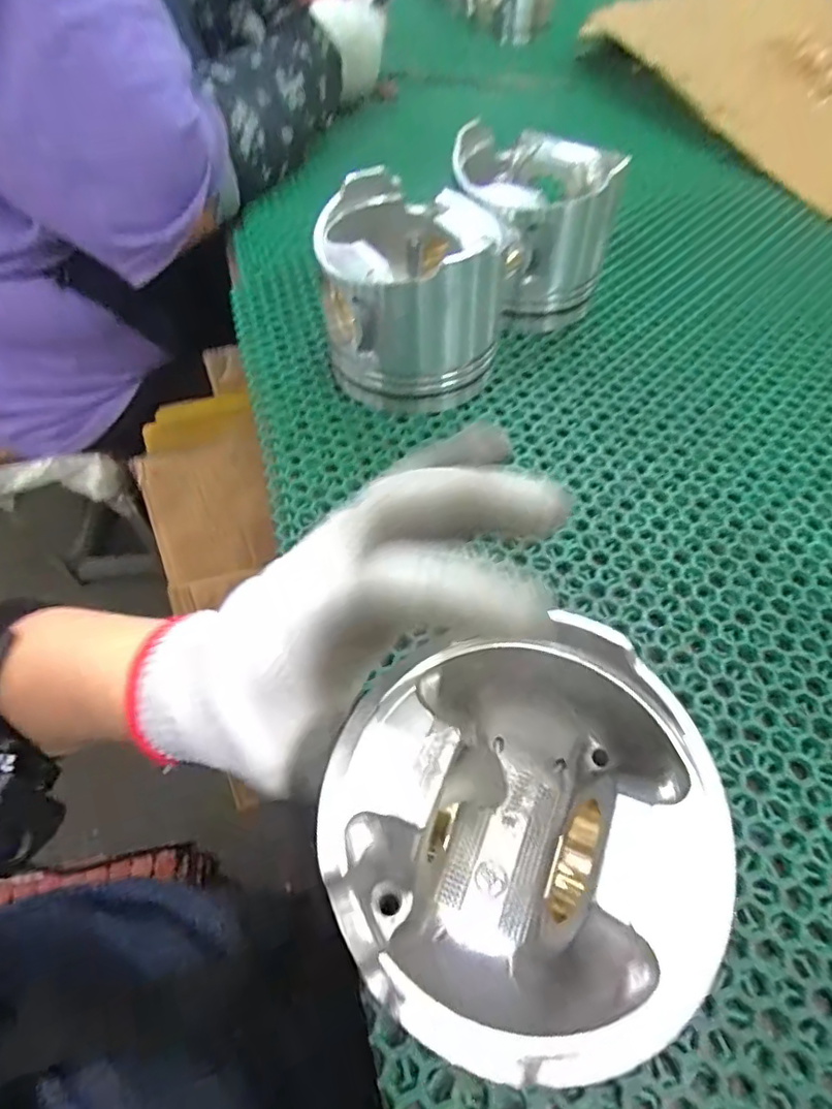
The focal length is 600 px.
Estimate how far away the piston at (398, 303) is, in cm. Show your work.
Opposite edges: (382, 165), (382, 409)
True size ~ 15.4 cm
Size in pixels = 409 - 165 = 244 px
Depth = focal length * true size / size in pixels = 600 * 15.4 / 244 = 37.9 cm
